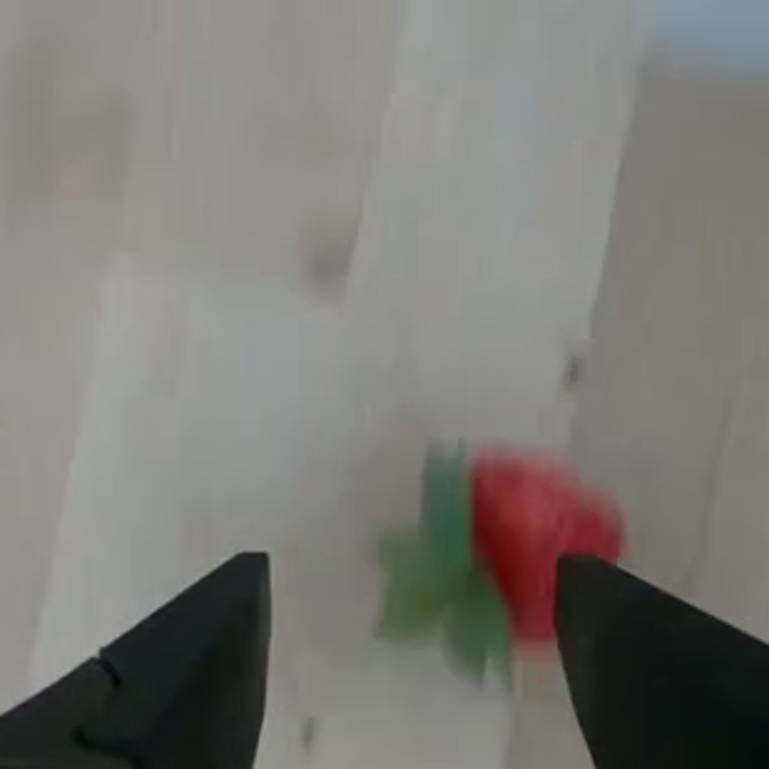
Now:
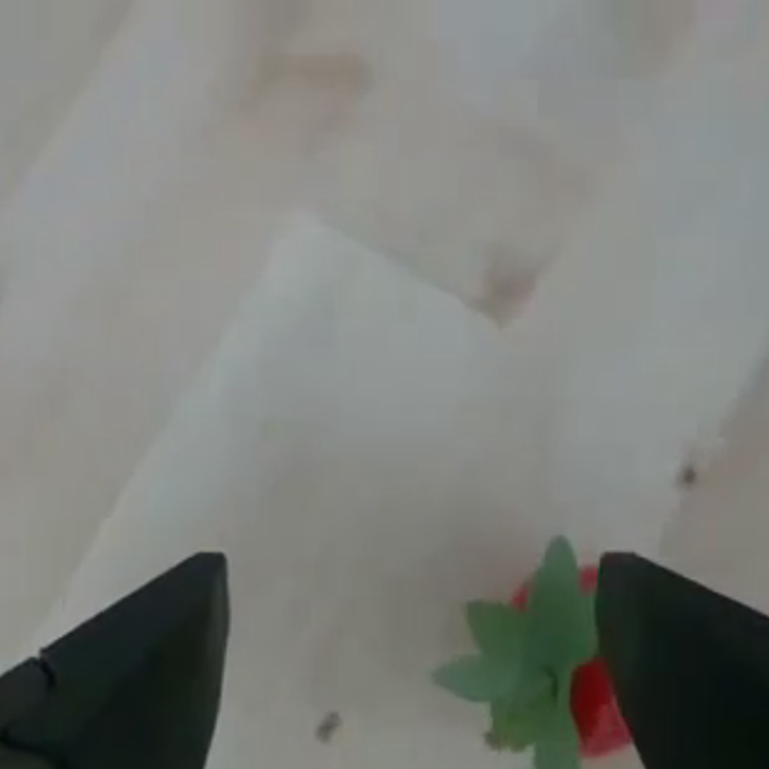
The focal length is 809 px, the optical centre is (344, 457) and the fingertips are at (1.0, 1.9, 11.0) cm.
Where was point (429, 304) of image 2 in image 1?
[258, 304]
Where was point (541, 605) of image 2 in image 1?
[438, 513]
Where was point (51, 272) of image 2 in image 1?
out of view
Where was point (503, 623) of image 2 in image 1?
[413, 543]
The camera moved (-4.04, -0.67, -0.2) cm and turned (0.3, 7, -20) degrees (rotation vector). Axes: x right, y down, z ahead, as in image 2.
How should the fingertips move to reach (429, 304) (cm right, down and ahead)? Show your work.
Match in image 1: (258, 304)
Lens distortion: small
With the camera's turn undone = (258, 304) rotated by (-0.3, -7, 20) degrees = (217, 268)
Disparity in x = 217 − 429 = -212 px
Pixels from centre = 217 − 344 = -127 px
Depth = (focal length × move right − pixels from centre × move ahead) ÷ disparity = (809 × (-4.04) − (-127) × (-0.2)) ÷ (-212) = (-3268.36 − 25.4) ÷ (-212) = -3293.76 ÷ (-212) = 15.5 cm
Right of the camera = (x − centre x) × depth ÷ focal length = (429 − 344) × 15.5 ÷ 809 = 1.6 cm
Down from the camera = (y − centre y) × depth ÷ focal length = (304 − 457) × 15.5 ÷ 809 = -2.9 cm
Offset = (right, down, depth) − fingertips = (1.6, -2.9, 15.5) − (1.0, 1.9, 11.0) = (0.6, -4.8, 4.5) cm
Between the fingers? no
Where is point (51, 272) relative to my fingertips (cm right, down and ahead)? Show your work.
Match in image 1: out of view, so can't triangulate
Estimated depth ≈ 15.2 cm
Right of the camera = (x − centre x) × depth ÷ focal length = (51 − 344) × 15.2 ÷ 809 = -5.5 cm
Down from the camera = (y − centre y) × depth ÷ focal length = (272 − 457) × 15.2 ÷ 809 = -3.5 cm
Offset = (right, down, depth) − fingertips = (-5.5, -3.5, 15.2) − (1.0, 1.9, 11.0) = (-6.5, -5.4, 4.2) cm
Between the fingers? no
